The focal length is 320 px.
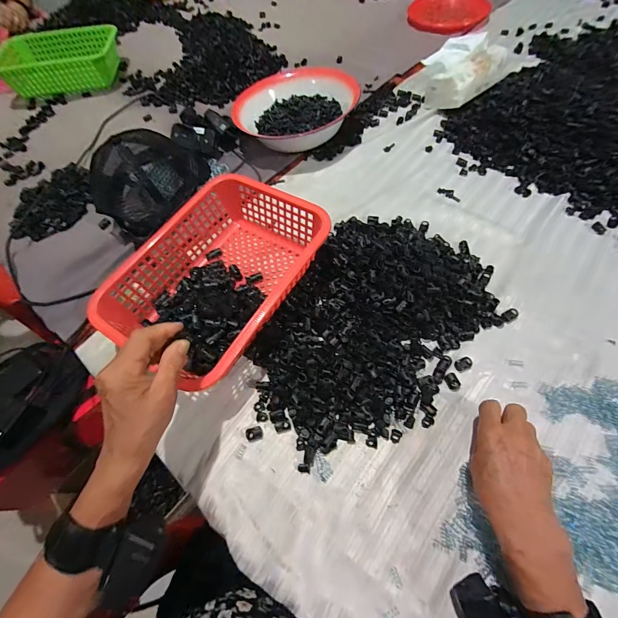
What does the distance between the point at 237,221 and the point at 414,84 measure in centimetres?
53.8

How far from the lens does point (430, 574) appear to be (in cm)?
31.4

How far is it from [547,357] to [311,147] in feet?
1.796

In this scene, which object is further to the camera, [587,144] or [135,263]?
[587,144]

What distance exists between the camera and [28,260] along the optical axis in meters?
0.547

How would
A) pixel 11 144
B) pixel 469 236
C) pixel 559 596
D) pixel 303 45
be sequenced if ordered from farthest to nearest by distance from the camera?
1. pixel 303 45
2. pixel 11 144
3. pixel 469 236
4. pixel 559 596

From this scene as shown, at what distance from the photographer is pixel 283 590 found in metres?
0.309

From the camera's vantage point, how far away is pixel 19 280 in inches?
20.77

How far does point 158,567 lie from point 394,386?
388mm

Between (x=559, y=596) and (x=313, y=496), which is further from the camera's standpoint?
(x=313, y=496)

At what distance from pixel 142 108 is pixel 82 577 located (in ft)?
2.963

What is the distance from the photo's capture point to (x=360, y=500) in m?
0.349

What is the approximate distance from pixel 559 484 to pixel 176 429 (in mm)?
445

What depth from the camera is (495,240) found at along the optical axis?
0.504m

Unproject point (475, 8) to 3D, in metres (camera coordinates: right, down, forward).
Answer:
(0.471, -0.852, 0.896)

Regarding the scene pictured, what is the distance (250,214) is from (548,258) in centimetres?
47.1

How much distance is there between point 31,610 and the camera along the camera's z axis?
0.241 meters

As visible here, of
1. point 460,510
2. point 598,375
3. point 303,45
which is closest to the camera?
point 460,510

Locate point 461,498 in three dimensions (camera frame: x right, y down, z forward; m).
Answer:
(0.165, 0.205, 0.342)

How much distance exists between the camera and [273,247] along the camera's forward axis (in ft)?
1.725

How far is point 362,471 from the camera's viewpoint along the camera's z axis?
364mm

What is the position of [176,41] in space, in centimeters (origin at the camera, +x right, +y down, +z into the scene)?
(-39.5, -79.5, 93.9)

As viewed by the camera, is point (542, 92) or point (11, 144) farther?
point (11, 144)
